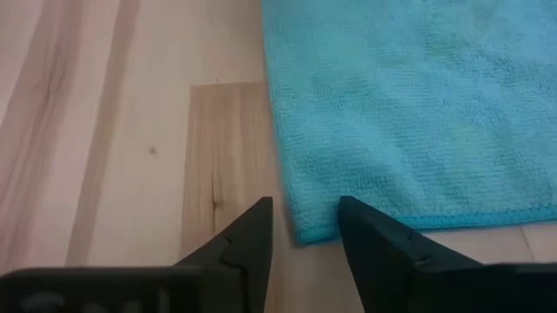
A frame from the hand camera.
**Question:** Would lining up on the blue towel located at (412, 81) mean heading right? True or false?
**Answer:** true

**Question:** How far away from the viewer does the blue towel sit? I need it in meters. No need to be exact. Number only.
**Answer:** 0.12

